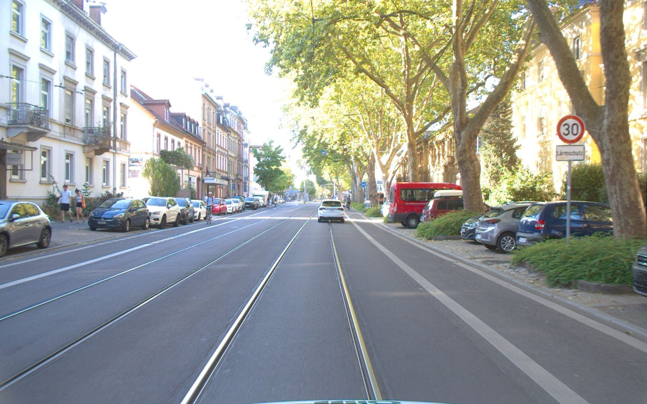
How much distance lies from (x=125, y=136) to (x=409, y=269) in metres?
35.6

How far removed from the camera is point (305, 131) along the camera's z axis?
2679 inches

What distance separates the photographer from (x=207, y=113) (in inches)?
2975

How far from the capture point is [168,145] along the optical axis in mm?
55350

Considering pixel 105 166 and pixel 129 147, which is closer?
pixel 105 166

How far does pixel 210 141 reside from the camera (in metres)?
78.5

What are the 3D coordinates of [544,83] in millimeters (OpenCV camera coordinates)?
(16274, -8250, 41048)

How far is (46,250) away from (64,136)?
17659 mm

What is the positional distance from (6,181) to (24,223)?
12.5 metres

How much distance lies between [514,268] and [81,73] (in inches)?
1225

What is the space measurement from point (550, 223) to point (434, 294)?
20.3 feet

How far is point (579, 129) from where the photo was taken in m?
13.7

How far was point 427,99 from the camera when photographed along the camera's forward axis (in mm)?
44884

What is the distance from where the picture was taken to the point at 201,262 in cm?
1294

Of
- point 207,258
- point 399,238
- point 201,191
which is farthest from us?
point 201,191

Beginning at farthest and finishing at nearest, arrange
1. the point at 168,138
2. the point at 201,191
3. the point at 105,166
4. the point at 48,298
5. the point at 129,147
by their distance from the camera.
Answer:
1. the point at 201,191
2. the point at 168,138
3. the point at 129,147
4. the point at 105,166
5. the point at 48,298

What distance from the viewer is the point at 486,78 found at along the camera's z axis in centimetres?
3519

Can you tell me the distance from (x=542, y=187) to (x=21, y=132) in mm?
30820

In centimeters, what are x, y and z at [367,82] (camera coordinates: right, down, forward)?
(279, -801, 3949)

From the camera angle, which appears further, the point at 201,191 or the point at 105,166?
the point at 201,191

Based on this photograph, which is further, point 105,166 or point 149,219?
point 105,166

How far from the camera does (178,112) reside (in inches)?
2827

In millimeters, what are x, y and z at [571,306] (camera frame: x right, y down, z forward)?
(3861, 1640, 8676)
